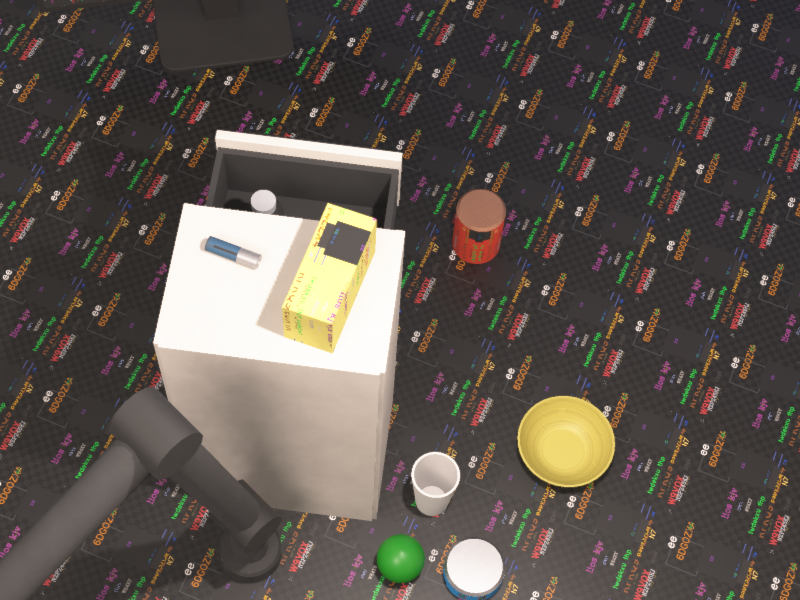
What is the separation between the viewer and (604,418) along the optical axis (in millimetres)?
2226

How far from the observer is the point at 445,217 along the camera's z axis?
241.5 centimetres

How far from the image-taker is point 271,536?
7.007 feet

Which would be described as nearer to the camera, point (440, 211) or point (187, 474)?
point (187, 474)

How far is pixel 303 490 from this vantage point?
2108mm

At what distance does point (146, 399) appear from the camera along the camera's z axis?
61.81 inches

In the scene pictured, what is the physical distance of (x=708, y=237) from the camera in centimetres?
241.4

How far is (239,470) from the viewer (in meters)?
2.069

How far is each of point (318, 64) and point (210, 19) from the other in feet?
0.648

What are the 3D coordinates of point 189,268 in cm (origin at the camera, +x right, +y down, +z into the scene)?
(-24.4, -3.7, 178.5)

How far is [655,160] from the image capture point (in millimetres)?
2475

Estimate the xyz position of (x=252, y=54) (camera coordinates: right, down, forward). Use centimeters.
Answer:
(-24.2, -40.3, 253.0)

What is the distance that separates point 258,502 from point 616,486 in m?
0.545

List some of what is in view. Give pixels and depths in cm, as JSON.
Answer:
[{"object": "battery", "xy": [233, 252], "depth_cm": 177.7}, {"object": "box", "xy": [329, 278], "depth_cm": 169.8}]

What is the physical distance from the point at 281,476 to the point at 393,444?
229mm

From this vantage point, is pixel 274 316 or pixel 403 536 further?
pixel 403 536

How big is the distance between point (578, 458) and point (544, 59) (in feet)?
2.320

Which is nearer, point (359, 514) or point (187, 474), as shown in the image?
point (187, 474)
